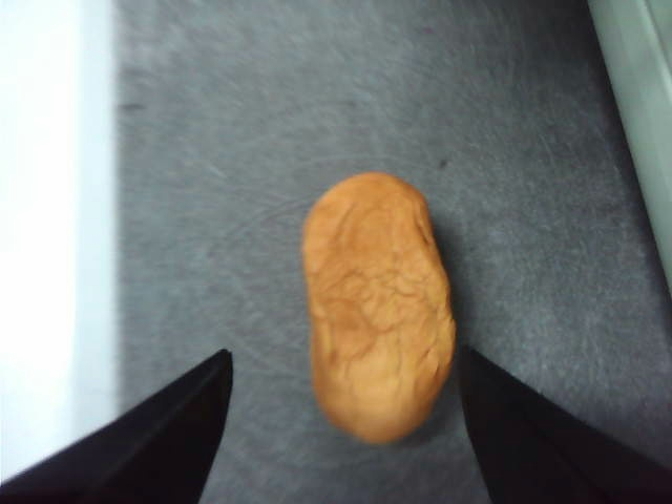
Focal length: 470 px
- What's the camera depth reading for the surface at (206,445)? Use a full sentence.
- The z-distance from the camera to the surface at (206,445) is 104 millimetres.
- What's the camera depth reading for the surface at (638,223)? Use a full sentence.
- The surface at (638,223) lies at roughly 201 millimetres from the camera.
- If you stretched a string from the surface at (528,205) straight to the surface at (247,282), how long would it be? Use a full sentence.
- The surface at (247,282) lies at a distance from the surface at (528,205) of about 124 millimetres.
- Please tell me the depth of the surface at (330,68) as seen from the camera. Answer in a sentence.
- The camera's distance to the surface at (330,68) comes out to 223 millimetres.
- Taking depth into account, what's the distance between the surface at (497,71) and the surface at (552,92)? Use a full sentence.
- The segment joining the surface at (497,71) and the surface at (552,92) has a length of 27 millimetres.
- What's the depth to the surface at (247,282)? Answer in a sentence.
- The camera's distance to the surface at (247,282) comes out to 198 millimetres.
